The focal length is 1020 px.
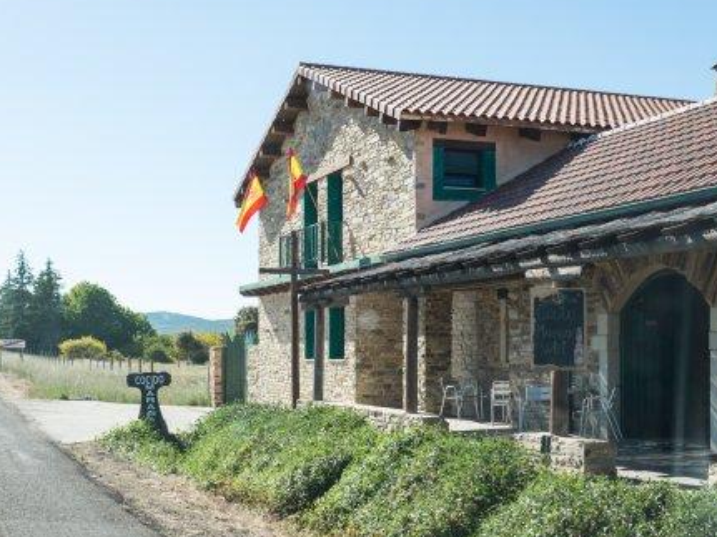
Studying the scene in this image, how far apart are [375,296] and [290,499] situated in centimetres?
810

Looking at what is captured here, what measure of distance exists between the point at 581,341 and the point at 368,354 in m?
9.55

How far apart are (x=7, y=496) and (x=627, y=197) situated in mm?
8463

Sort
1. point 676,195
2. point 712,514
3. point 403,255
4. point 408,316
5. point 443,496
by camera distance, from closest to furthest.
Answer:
point 712,514 → point 443,496 → point 676,195 → point 408,316 → point 403,255

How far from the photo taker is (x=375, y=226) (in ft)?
65.5

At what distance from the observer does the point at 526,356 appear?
15.7 metres

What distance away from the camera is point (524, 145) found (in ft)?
62.2

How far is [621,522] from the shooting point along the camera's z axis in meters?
7.79

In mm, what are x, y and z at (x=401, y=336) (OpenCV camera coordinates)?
(841, 1328, 19833)

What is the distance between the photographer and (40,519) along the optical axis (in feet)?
34.6

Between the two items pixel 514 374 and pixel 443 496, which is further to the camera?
pixel 514 374

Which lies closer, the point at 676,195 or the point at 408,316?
the point at 676,195

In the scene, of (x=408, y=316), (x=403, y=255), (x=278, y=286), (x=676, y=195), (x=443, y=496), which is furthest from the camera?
(x=278, y=286)

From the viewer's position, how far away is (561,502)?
8294 millimetres

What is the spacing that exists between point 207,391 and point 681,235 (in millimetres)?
24803

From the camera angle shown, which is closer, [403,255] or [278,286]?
[403,255]

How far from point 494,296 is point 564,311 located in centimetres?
662

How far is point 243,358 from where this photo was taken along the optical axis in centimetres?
2862

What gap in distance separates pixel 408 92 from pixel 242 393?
11827 mm

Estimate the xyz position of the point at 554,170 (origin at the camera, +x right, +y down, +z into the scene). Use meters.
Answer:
(3.31, -1.65, 17.34)

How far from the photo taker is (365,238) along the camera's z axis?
20375 mm

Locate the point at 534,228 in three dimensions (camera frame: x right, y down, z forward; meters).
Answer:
(2.47, -0.56, 14.34)

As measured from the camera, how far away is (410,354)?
14214mm
